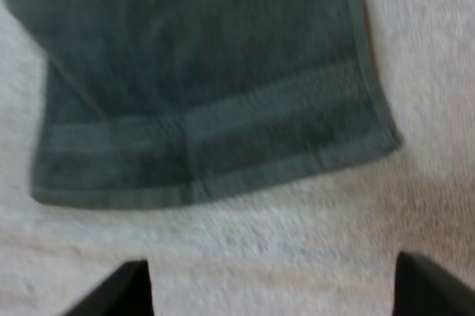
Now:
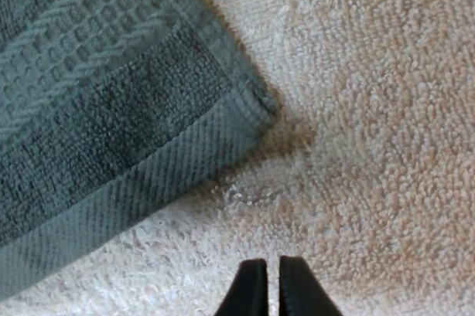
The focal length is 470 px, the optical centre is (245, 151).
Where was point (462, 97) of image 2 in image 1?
out of view
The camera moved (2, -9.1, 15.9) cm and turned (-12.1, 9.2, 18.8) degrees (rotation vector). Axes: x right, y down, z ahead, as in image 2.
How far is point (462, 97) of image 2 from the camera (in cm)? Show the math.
Match in image 1: out of view, so can't triangulate
Depth by eye ≈ 15.3 cm
